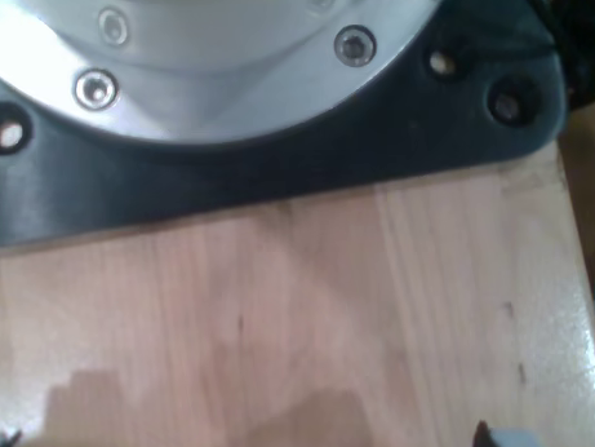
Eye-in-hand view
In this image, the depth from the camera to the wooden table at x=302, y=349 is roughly 7 inches.
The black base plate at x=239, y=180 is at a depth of 6 inches.
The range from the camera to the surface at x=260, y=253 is 7 inches.
